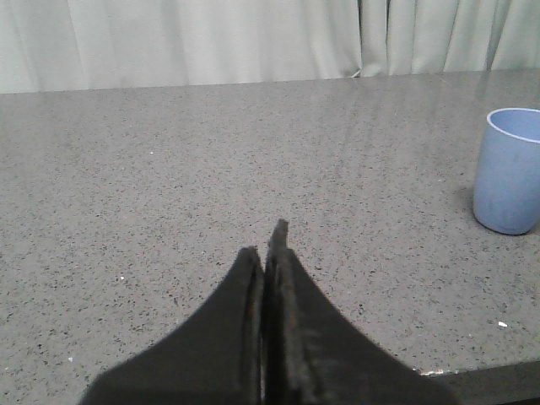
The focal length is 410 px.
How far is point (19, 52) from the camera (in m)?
0.734
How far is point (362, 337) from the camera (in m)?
0.075
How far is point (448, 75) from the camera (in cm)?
84.4
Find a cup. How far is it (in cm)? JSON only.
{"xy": [507, 183], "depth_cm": 37.9}
